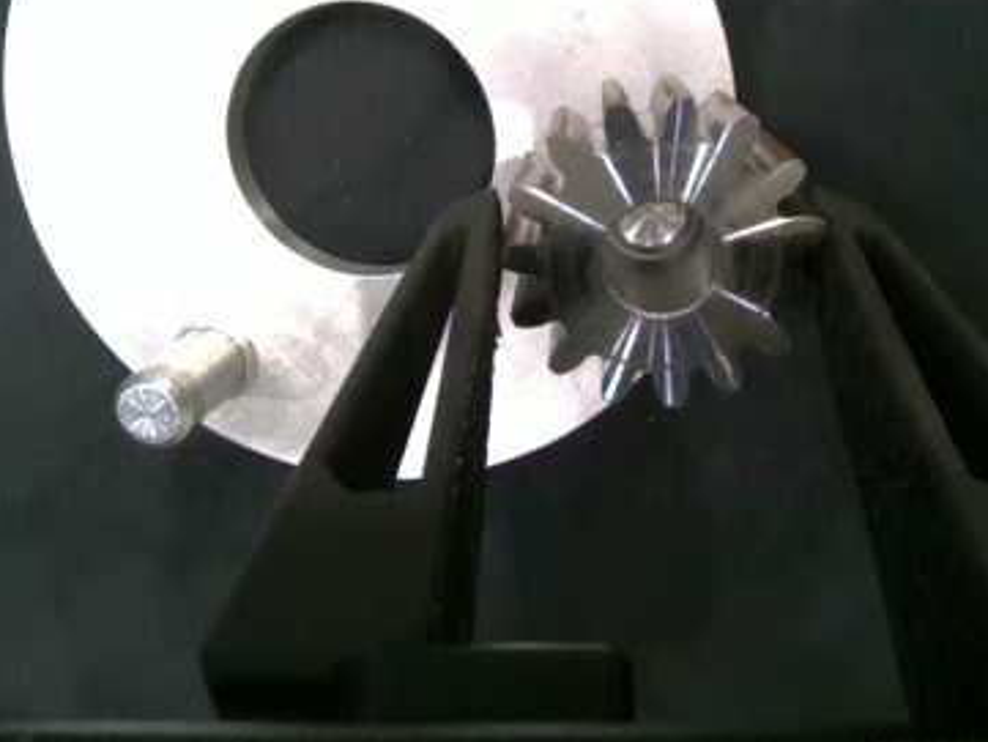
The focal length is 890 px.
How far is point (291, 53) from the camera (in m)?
0.168
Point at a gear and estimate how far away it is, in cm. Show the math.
Pixel: (652, 234)
Opposite edges: (510, 200), (777, 280)
Size in the image = √((777 - 510)² + (280 - 200)²) = 279 px
Physical size ≈ 3.7 cm
Distance = focal length · physical size / size in the image = 890 · 3.7 / 279 = 11.8 cm
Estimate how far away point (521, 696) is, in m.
0.060
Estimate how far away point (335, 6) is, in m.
0.165
